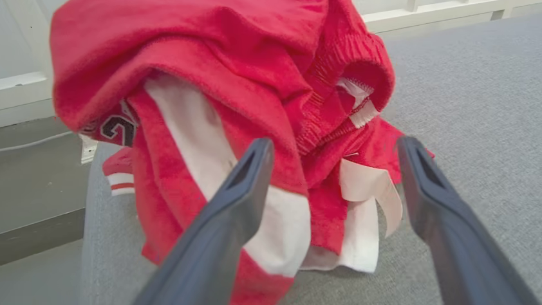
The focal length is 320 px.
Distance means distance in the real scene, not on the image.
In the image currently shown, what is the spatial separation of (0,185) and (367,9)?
2.828 ft

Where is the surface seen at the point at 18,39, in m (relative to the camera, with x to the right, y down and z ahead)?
(-0.415, -0.188, 0.559)

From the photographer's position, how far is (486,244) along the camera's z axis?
0.064 meters

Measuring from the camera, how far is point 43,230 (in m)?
0.617

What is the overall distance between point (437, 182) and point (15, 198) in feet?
2.269

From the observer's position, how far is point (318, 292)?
0.157 m

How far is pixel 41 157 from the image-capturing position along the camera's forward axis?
63.8 cm

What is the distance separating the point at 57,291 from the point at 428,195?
616 millimetres

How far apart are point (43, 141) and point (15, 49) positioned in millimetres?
180

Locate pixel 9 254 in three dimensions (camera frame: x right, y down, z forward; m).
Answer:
(-0.426, 0.166, 0.589)

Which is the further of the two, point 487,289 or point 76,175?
point 76,175

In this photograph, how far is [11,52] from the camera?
1.870 feet

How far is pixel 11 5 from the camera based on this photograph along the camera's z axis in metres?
0.517

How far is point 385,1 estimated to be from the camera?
80.7 cm

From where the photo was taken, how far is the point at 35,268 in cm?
56.9

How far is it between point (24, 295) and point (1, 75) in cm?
36.6

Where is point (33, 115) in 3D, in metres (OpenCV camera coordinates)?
(-0.497, -0.080, 0.729)

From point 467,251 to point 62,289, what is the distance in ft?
2.040

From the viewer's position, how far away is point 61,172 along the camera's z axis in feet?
1.998
